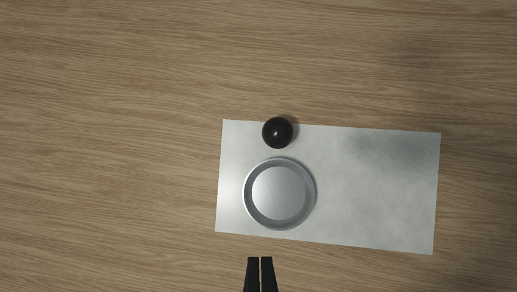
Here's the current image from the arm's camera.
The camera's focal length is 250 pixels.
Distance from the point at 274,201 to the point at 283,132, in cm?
13.4
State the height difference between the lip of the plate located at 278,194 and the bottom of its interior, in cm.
1.3
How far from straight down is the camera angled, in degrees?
6
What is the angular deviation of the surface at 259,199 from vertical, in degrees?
90
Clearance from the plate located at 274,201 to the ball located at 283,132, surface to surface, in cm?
1.8
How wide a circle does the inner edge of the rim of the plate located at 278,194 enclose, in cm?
12.5
